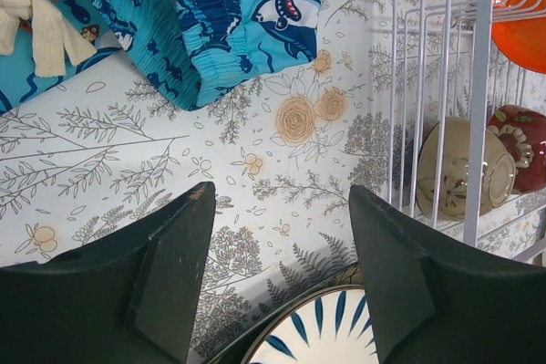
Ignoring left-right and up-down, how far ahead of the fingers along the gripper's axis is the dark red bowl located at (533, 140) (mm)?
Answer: Approx. 181 mm.
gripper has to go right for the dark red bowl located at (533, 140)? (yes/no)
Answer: Yes.
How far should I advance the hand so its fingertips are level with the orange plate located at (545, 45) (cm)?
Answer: Approx. 25.2 cm.
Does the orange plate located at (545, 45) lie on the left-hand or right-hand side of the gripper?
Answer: Right.
